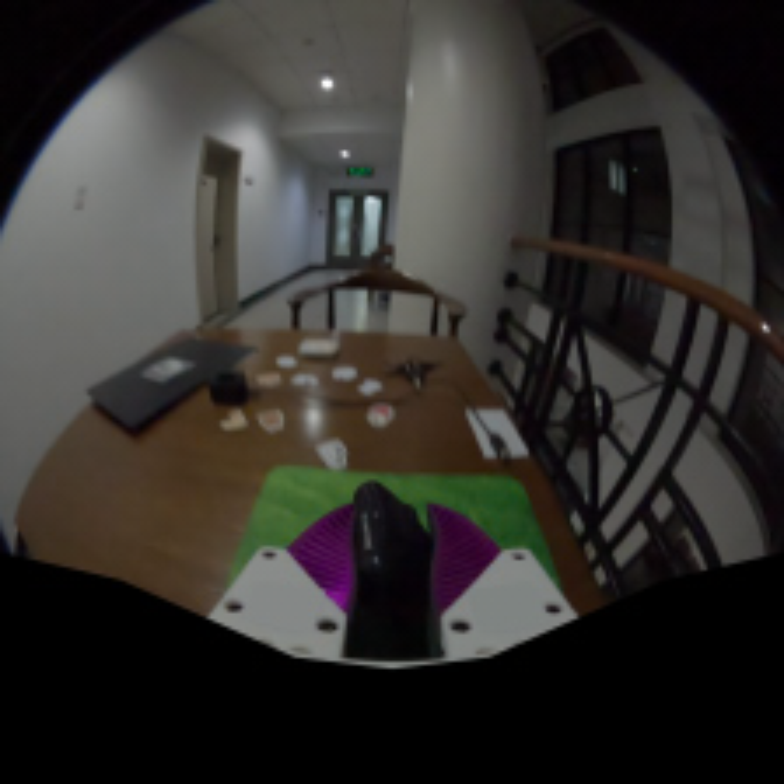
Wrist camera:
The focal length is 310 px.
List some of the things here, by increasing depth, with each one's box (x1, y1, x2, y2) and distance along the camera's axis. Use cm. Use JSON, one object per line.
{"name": "green mat", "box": [231, 466, 560, 584], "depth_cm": 26.0}
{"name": "white paper", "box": [315, 438, 346, 469], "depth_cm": 32.6}
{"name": "small black box", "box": [210, 371, 248, 406], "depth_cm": 37.5}
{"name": "white paper", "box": [466, 410, 528, 458], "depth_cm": 39.5}
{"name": "small white sticker", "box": [368, 402, 396, 427], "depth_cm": 39.8}
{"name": "black laptop", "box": [88, 340, 256, 430], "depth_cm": 41.5}
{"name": "white paper", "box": [144, 357, 192, 385], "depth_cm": 43.4}
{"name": "white paper", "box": [357, 378, 382, 396], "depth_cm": 46.4}
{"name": "wooden chair", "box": [287, 270, 466, 336], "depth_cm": 124.8}

